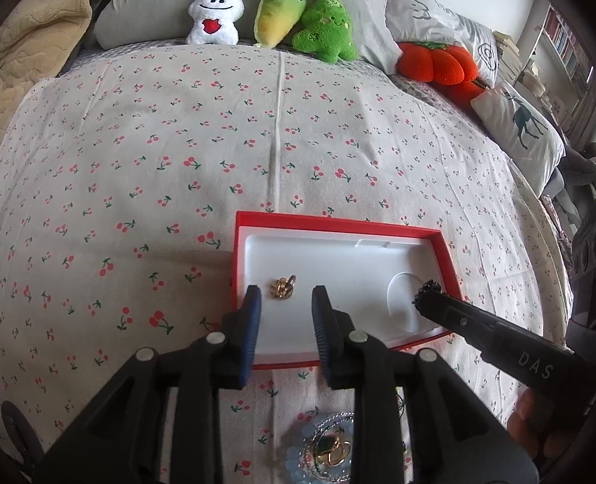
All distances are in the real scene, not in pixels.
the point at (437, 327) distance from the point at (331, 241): 11.0 cm
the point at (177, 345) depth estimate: 13.5 cm
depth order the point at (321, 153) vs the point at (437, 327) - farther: The point at (321, 153)
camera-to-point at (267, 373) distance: 14.7 cm
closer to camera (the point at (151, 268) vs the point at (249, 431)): The point at (249, 431)
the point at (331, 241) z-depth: 16.6 cm
